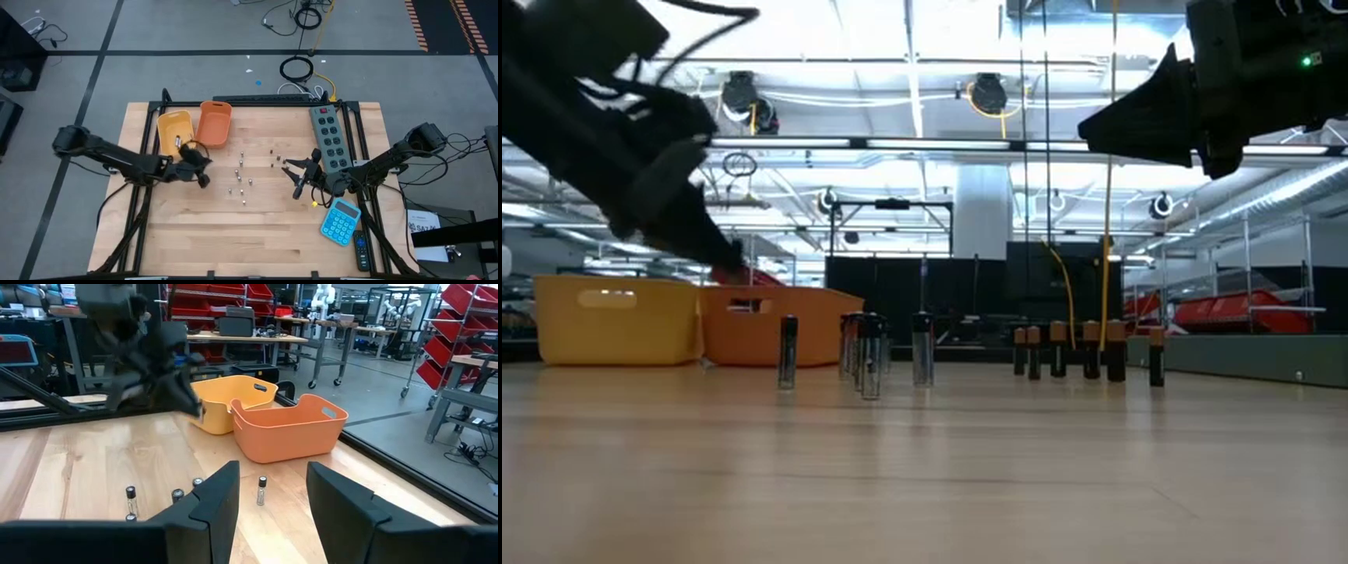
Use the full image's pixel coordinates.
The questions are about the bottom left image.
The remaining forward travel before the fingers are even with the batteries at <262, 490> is 19 cm.
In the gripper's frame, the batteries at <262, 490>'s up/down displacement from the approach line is 15 cm down.
